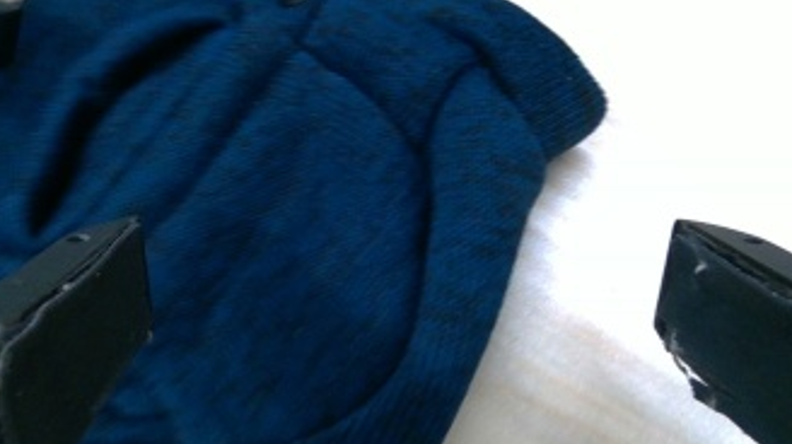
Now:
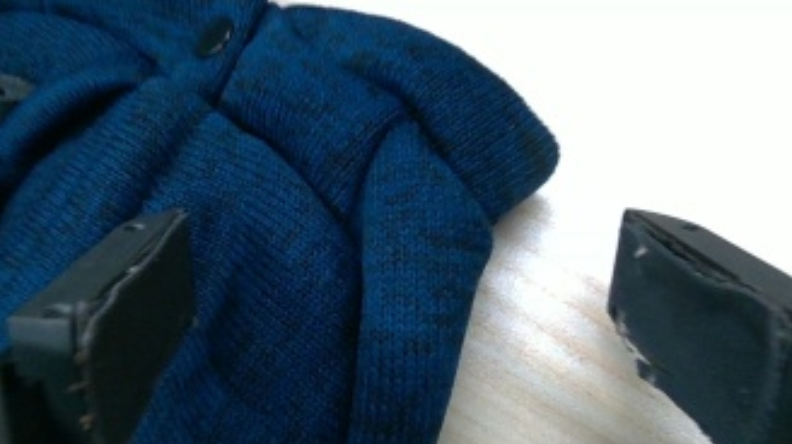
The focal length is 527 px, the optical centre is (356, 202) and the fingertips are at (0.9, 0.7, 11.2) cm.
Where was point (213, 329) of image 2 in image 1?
[296, 234]
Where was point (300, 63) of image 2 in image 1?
[383, 13]
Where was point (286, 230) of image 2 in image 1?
[368, 151]
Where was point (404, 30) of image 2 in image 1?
out of view
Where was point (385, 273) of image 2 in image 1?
[455, 191]
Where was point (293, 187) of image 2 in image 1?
[375, 116]
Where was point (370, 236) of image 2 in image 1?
[444, 160]
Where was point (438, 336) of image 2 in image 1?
[500, 246]
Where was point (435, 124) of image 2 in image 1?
[505, 69]
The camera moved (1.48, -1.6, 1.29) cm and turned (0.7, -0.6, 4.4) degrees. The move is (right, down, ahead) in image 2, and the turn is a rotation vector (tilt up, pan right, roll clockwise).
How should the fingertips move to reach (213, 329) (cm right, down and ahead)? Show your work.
Same point in image 1: (296, 234)
Lens distortion: small
Without the rotation = (296, 234) rotated by (-0.7, 0.6, -4.4) degrees = (304, 245)
Shift in x = 304 − 213 = 91 px
Pixels from centre = 304 − 356 = -52 px
Depth = (focal length × move right − pixels from centre × move ahead) ÷ shift = (527 × 1.48 − (-52) × 1.29) ÷ 91 = (779.96 − (-67.08)) ÷ 91 = 847.04 ÷ 91 = 9.3 cm
Right of the camera = (x − centre x) × depth ÷ focal length = (213 − 356) × 9.3 ÷ 527 = -2.5 cm
Down from the camera = (y − centre y) × depth ÷ focal length = (329 − 202) × 9.3 ÷ 527 = 2.2 cm
Offset = (right, down, depth) − fingertips = (-2.5, 2.2, 9.3) − (0.9, 0.7, 11.2) = (-3.4, 1.5, -1.9) cm
Between the fingers? maybe
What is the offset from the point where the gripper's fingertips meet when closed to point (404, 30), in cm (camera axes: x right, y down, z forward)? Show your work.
Same point in image 1: out of view, so can't triangulate
Estimated depth ≈ 12.4 cm
Right of the camera = (x − centre x) × depth ÷ focal length = (404 − 356) × 12.4 ÷ 527 = 1.1 cm
Down from the camera = (y − centre y) × depth ÷ focal length = (30 − 202) × 12.4 ÷ 527 = -4.0 cm
Offset = (right, down, depth) − fingertips = (1.1, -4.0, 12.4) − (0.9, 0.7, 11.2) = (0.2, -4.7, 1.2) cm
Between the fingers? no
